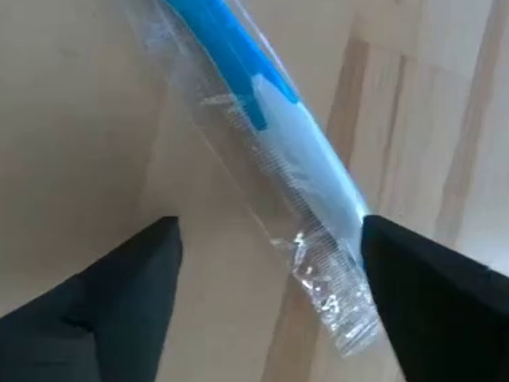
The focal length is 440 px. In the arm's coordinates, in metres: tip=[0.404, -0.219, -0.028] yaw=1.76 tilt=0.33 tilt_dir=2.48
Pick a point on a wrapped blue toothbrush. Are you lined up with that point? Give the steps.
Wrapped blue toothbrush: pixel (241, 119)
Where the gripper would land: (276, 230)
Error right in the image ≈ -0.010 m
Error up in the image ≈ 0.028 m
Image right, in the arm's axes = (cos(yaw), sin(yaw)) = (cos(1.76), sin(1.76)) = (-0.188, 0.982)
Image up, in the arm's axes = (-sin(yaw), cos(yaw)) = (-0.982, -0.188)
Move = error right * image right + error up * image up = -0.010 * (-0.188, 0.982) + 0.028 * (-0.982, -0.188) = (-0.026, -0.015) m
Target = tip + move = (0.404, -0.219) + (-0.026, -0.015) = (0.378, -0.234) m
Distance to move = sqrt((-0.026)^2 + (-0.015)^2) = 0.030 m
Lined up (within 0.02 m)? 0.030 >= 0.02, so no
